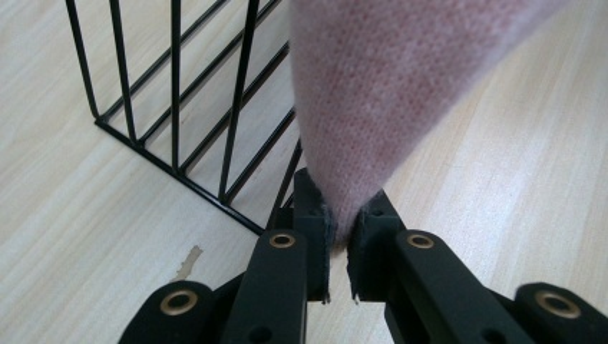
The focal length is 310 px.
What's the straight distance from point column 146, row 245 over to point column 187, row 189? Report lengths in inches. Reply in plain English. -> Between point column 146, row 245 and point column 187, row 189, the distance is 1.5 inches.
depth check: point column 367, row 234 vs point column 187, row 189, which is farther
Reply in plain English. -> Of point column 367, row 234 and point column 187, row 189, the more distant from the viewpoint is point column 187, row 189.
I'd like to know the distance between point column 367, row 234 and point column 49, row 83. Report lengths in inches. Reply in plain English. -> The actual distance between point column 367, row 234 and point column 49, row 83 is close to 9.5 inches.
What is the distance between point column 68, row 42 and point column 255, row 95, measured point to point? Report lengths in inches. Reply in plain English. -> Going straight from point column 68, row 42 to point column 255, row 95 covers 5.7 inches.
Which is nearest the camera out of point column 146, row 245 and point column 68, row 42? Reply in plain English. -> The nearer to the camera, of point column 146, row 245 and point column 68, row 42, is point column 146, row 245.
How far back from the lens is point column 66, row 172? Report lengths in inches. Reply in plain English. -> Judging by eye, point column 66, row 172 is 7.3 inches from the camera.
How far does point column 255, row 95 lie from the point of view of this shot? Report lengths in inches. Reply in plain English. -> The z-distance from the camera to point column 255, row 95 is 8.2 inches.
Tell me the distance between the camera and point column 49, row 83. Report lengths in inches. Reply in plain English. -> The range from the camera to point column 49, row 83 is 8.2 inches.
